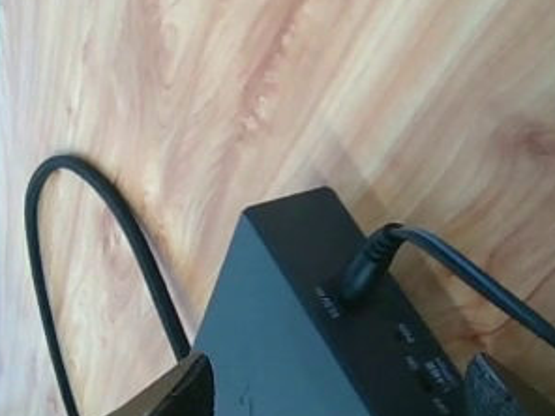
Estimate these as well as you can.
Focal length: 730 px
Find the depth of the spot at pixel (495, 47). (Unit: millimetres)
127 mm
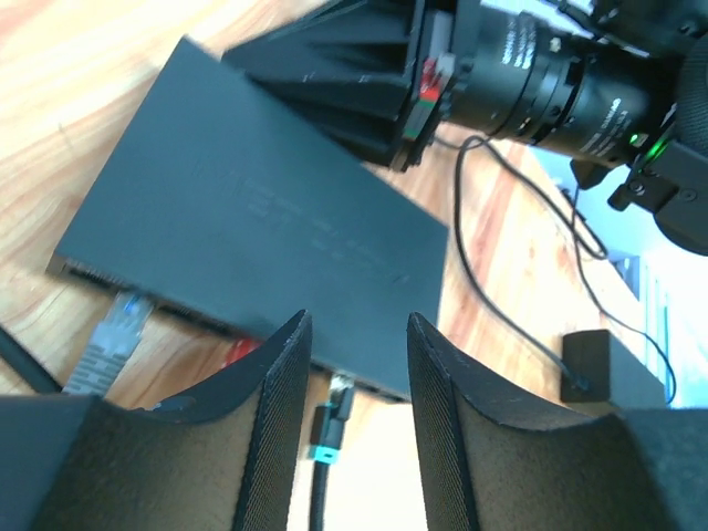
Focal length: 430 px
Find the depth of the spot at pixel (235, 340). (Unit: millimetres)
173 mm
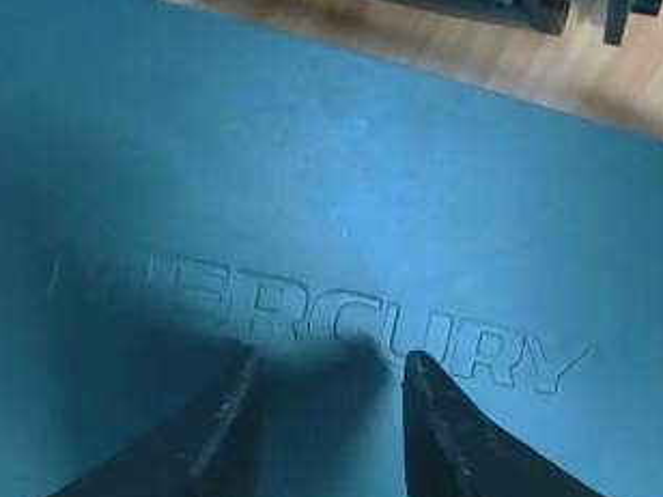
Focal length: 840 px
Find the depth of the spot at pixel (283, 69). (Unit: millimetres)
149 mm
